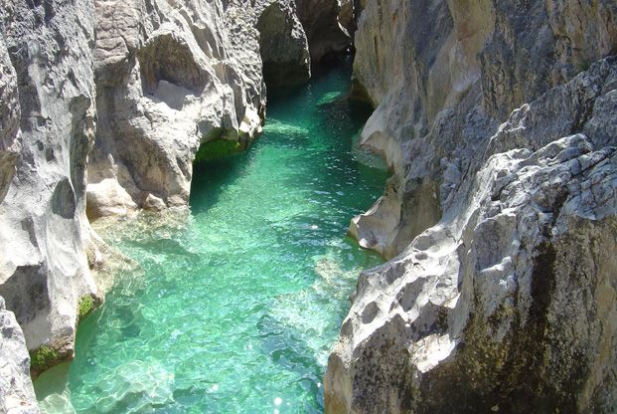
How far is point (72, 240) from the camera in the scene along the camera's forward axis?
36.9 ft

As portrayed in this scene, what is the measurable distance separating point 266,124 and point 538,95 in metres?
14.5

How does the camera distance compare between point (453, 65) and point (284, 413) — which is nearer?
point (284, 413)

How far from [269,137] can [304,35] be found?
7735 millimetres

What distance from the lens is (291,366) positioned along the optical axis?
10164 millimetres

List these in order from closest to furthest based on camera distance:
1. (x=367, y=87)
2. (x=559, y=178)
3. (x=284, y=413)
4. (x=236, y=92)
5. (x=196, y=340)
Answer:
(x=559, y=178) < (x=284, y=413) < (x=196, y=340) < (x=236, y=92) < (x=367, y=87)

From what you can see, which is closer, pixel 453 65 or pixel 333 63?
pixel 453 65

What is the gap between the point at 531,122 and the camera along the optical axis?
8.62m

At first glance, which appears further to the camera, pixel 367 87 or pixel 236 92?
pixel 367 87

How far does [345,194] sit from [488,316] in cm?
1019

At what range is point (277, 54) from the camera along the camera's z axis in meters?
27.2

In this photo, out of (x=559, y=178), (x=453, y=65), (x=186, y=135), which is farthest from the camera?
(x=186, y=135)

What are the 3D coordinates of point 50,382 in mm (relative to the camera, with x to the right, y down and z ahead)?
(-3415, 2318, 9711)

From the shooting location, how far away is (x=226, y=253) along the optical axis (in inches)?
543

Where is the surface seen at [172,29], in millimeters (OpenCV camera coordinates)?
(-3115, -4059, 16812)

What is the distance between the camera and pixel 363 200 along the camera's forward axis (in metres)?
16.7

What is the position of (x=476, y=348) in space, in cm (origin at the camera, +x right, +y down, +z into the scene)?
(165, 139, 722)

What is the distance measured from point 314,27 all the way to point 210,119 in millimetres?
15790

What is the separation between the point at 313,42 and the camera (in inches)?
1289

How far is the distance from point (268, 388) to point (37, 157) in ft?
15.0

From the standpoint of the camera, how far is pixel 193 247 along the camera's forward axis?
14.0 meters

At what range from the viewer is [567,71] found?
8875mm

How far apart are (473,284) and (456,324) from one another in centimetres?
52
